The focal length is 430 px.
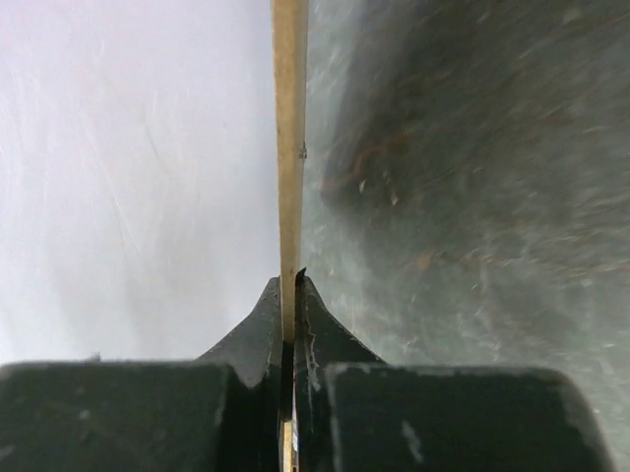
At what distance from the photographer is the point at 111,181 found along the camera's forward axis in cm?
53.4

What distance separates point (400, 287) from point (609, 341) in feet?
0.559

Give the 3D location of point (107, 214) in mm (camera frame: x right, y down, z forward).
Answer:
(-271, -28, 543)

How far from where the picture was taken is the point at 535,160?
0.243 meters

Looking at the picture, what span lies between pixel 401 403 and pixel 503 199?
10.29 inches

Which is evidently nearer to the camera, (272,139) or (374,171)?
(374,171)

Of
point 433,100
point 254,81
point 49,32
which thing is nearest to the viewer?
point 433,100

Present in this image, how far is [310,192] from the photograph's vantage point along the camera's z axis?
492mm

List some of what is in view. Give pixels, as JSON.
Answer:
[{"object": "sheet", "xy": [288, 147]}]

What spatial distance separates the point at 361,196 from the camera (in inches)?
15.81

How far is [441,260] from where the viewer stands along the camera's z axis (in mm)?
325

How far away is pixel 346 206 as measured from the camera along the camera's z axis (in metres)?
0.431

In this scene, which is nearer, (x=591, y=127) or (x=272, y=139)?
(x=591, y=127)

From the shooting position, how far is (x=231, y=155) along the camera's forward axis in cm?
60.1

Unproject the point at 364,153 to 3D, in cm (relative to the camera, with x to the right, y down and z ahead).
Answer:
(4.4, -7.4, 38.4)

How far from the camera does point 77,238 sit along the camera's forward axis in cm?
53.3

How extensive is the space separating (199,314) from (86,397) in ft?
2.108

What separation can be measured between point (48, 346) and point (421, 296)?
0.498m
